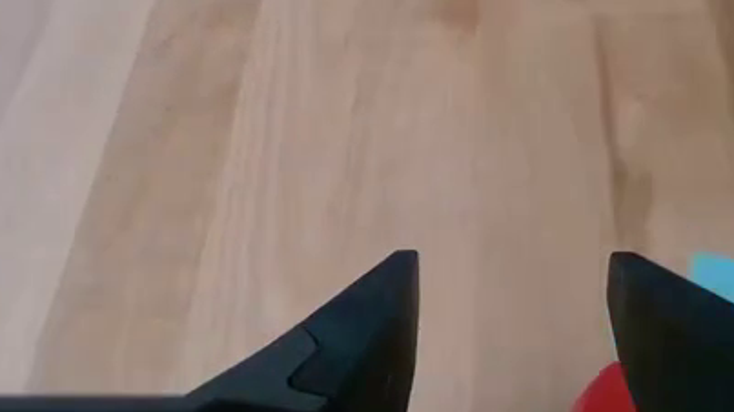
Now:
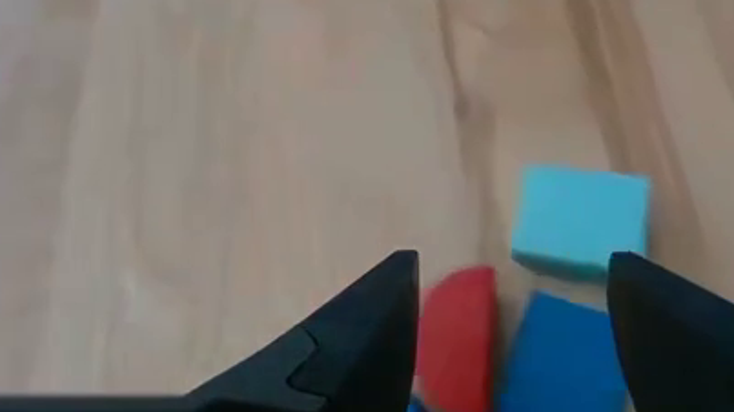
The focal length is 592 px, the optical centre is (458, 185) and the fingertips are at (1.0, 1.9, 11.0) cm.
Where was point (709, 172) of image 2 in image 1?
out of view
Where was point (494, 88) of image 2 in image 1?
[652, 161]
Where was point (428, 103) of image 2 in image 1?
[583, 165]
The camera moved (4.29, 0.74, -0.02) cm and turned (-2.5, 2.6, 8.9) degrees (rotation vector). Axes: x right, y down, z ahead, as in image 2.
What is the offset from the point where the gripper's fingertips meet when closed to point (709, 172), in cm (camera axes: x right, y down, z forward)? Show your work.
In image 1: out of view, so can't triangulate
Depth by eye ≈ 18.9 cm
Right of the camera = (x - centre x) × depth / focal length = (709 - 458) × 18.9 / 592 = 8.0 cm
Down from the camera = (y - centre y) × depth / focal length = (172 - 185) × 18.9 / 592 = -0.4 cm
From the fingertips = (right, down, depth) - fingertips = (8.0, -0.4, 18.9) - (1.0, 1.9, 11.0) = (7.0, -2.3, 7.9) cm
Is that point where the fingertips would close? no
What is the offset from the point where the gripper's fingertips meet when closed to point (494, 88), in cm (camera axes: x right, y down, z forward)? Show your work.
In image 1: (652, 161)
Lens distortion: small
With the camera's turn undone = (652, 161) rotated by (2.5, -2.6, -8.9) degrees = (615, 108)
Disparity in x = 615 - 494 = 121 px
Pixels from centre = 615 - 458 = 157 px
Depth = (focal length × move right - pixels from centre × move ahead) / disparity = (592 × 4.29 - 157 × (-0.02)) / 121 = (2539.68 - (-3.14)) / 121 = 2542.82 / 121 = 21.0 cm
Right of the camera = (x - centre x) × depth / focal length = (494 - 458) × 21.0 / 592 = 1.3 cm
Down from the camera = (y - centre y) × depth / focal length = (88 - 185) × 21.0 / 592 = -3.4 cm
From the fingertips = (right, down, depth) - fingertips = (1.3, -3.4, 21.0) - (1.0, 1.9, 11.0) = (0.3, -5.3, 10.0) cm
Is that point where the fingertips would close? no
